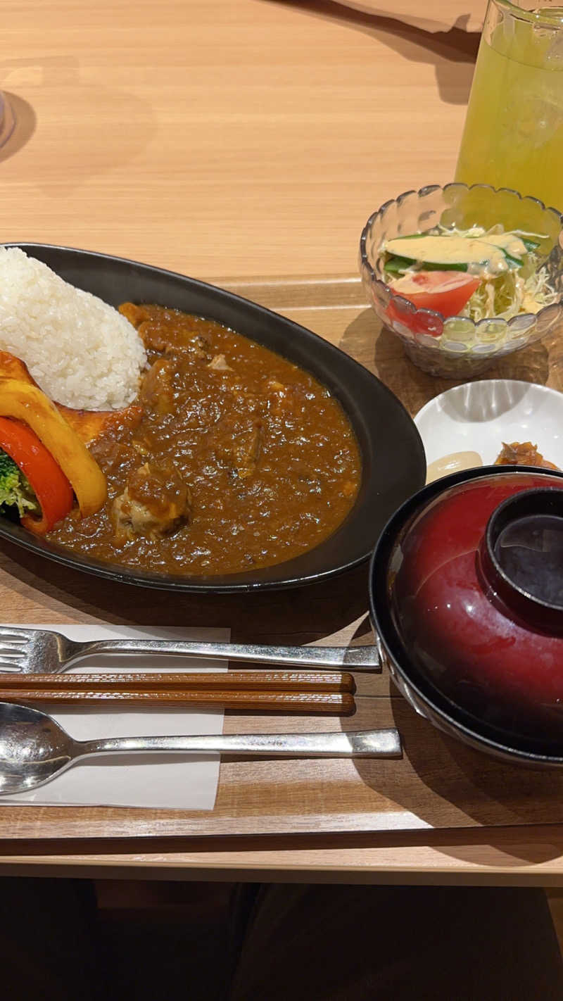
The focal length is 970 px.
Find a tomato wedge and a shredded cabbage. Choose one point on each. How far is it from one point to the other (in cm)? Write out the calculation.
Tomato wedge: at (437, 291), depth ~ 51.3 cm
Shredded cabbage: at (505, 284), depth ~ 53.0 cm
Difference across the image ~ 4.0 cm
Depth difference = 53.0 - 51.3 = 1.7 cm
Straight-line distance = sqrt(difference across the image**2 + depth difference**2) = sqrt(4.0**2 + 1.7**2) = 4.3 cm
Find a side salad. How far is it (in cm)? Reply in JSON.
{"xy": [470, 272], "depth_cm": 52.8}
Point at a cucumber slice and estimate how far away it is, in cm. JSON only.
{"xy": [459, 251], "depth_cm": 53.1}
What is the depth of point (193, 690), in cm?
41.1
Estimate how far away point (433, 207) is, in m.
0.575
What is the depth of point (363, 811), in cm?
39.0
